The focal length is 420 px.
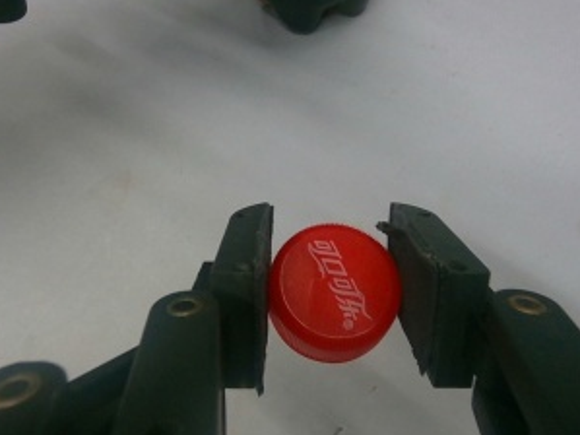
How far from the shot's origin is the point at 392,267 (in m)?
0.09

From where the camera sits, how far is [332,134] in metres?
0.17

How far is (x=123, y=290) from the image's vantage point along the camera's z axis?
168 millimetres

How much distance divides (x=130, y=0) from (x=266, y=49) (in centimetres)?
9.1

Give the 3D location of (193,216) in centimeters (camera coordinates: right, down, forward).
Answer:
(-4.0, 0.0, 17.4)

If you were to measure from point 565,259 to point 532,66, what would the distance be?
0.08 metres

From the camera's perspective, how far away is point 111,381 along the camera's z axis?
0.207 feet

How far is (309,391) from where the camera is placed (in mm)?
143

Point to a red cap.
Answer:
(332, 294)

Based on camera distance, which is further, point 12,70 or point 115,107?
point 12,70

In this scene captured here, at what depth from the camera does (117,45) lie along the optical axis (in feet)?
0.71

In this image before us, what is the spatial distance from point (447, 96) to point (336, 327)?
127 mm

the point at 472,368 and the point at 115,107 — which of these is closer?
the point at 472,368

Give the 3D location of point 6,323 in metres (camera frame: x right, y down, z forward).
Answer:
(-0.116, 0.043, 0.173)

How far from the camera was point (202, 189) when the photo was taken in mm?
178

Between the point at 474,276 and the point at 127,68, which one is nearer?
the point at 474,276

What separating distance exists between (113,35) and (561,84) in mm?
212

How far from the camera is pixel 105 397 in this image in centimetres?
6.2
